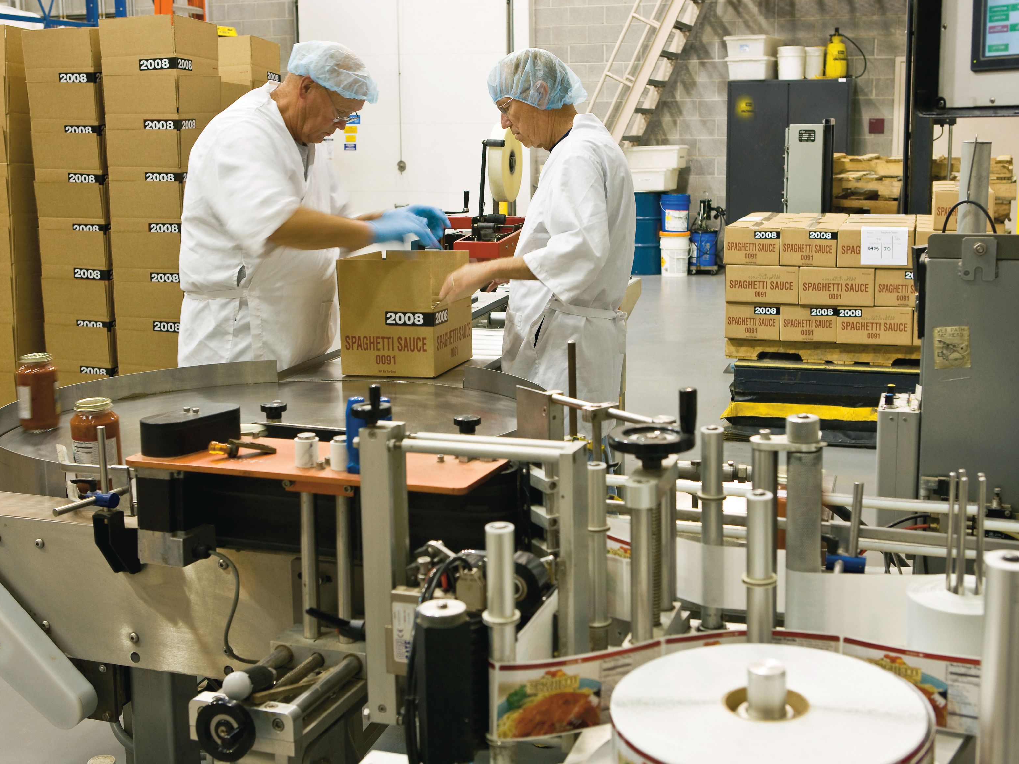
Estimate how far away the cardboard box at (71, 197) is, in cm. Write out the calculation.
Edges: (34, 191), (108, 194)
True size ≈ 30.0 cm
Apparent size = √((108 − 34)² + (194 − 191)²) = 74 px
Focal length ≈ 1030 px
Distance = focal length × true size ÷ apparent size = 1030 × 30.0 ÷ 74 = 417.6 cm
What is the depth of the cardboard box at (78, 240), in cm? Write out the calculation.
Edges: (39, 241), (109, 244)
True size ≈ 29.2 cm
Apparent size = √((109 − 39)² + (244 − 241)²) = 70 px
Distance = focal length × true size ÷ apparent size = 1030 × 29.2 ÷ 70 = 429.7 cm
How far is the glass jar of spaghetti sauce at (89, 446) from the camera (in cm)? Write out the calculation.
Edges: (96, 396), (96, 490)
True size ≈ 14.8 cm
Apparent size = 490 − 396 = 94 px
Distance = focal length × true size ÷ apparent size = 1030 × 14.8 ÷ 94 = 162.2 cm
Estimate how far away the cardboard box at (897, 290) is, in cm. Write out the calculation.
Edges: (874, 288), (915, 288)
True size ≈ 17.8 cm
Apparent size = 915 − 874 = 41 px
Distance = focal length × true size ÷ apparent size = 1030 × 17.8 ÷ 41 = 447.2 cm
